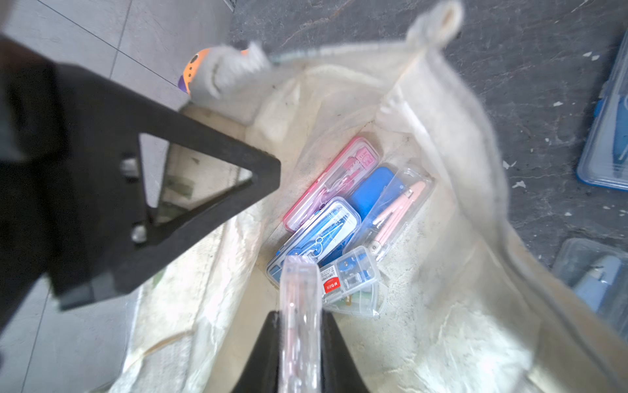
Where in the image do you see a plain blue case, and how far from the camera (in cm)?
(372,188), 28.4 cm

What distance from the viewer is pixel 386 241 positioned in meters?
0.27

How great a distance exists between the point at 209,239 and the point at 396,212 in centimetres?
22.7

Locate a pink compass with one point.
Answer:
[398, 211]

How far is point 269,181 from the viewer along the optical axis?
10.7 cm

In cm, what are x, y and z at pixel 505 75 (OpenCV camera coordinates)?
(24.7, -13.9, 27.0)

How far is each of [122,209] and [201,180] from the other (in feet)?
0.10

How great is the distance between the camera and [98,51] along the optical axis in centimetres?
41.9

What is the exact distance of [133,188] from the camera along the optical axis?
6.9cm

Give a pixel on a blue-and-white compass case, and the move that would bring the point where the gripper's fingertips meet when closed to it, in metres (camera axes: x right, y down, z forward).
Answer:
(316, 231), offset (0.015, -0.008, 0.199)

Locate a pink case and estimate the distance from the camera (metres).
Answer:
(335, 176), 0.289 metres

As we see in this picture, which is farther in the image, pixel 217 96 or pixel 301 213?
pixel 301 213

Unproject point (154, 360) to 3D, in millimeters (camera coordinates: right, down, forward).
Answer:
(-79, 81, 117)

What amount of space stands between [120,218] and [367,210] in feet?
0.85

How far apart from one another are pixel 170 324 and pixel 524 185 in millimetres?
353

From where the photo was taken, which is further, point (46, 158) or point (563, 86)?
point (563, 86)

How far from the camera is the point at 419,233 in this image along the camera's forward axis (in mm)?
259

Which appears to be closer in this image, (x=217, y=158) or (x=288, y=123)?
(x=217, y=158)

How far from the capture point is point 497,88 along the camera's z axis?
271 millimetres

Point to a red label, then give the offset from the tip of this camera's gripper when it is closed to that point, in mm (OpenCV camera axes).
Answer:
(332, 284), offset (35, 53, 182)

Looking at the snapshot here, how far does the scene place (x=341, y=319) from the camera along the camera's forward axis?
0.933 feet

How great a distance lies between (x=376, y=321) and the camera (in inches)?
10.48
